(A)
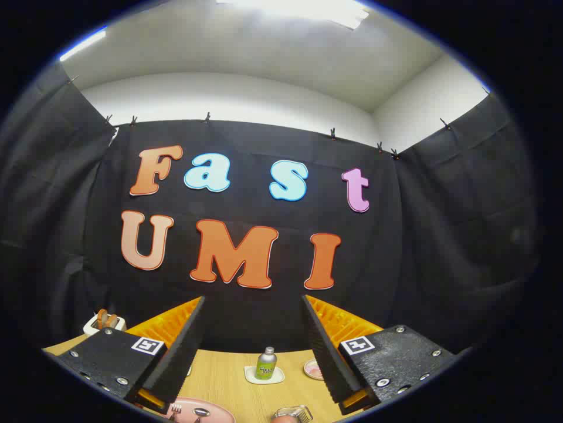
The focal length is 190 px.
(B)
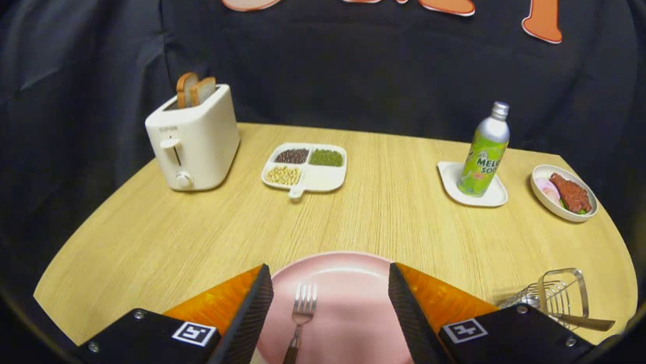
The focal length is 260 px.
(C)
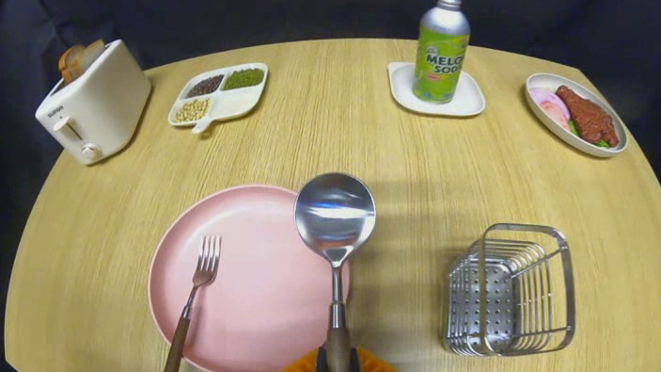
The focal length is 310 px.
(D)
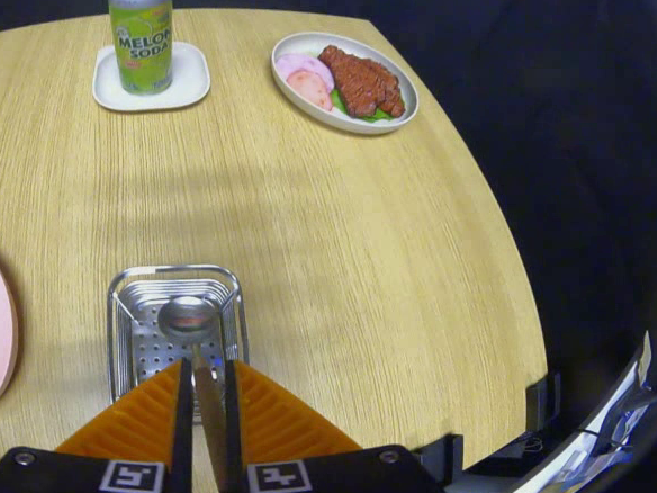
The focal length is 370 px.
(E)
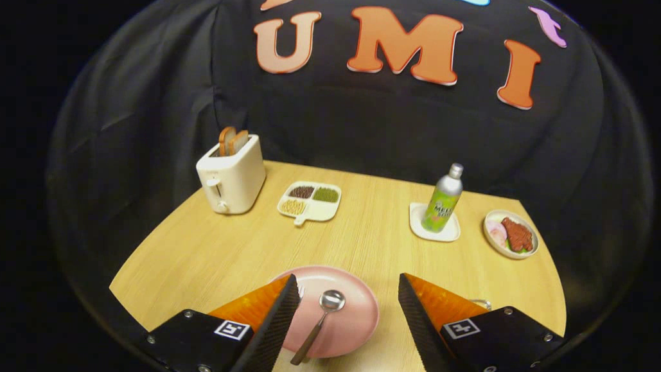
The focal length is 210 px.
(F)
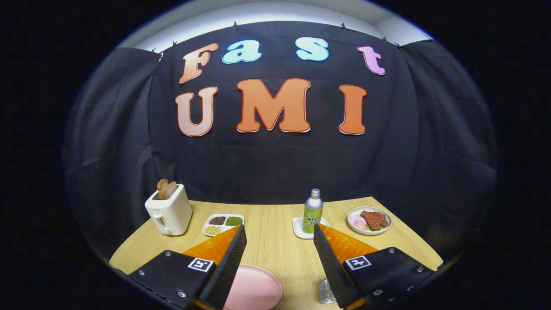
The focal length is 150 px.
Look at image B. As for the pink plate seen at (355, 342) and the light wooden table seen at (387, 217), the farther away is the light wooden table.
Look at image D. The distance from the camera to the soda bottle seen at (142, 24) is 240 mm.
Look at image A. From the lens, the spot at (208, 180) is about 851 mm away.
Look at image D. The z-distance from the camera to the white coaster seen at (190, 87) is 360 mm.
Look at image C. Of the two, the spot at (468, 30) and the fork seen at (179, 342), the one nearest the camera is the fork seen at (179, 342).
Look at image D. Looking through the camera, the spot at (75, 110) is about 309 mm away.
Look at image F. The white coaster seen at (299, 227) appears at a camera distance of 504 mm.
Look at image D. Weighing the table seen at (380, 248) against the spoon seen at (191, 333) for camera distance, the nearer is the spoon.
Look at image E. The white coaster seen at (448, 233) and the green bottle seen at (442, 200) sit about 124 mm from each other.
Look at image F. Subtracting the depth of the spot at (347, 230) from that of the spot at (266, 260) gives -104 mm.
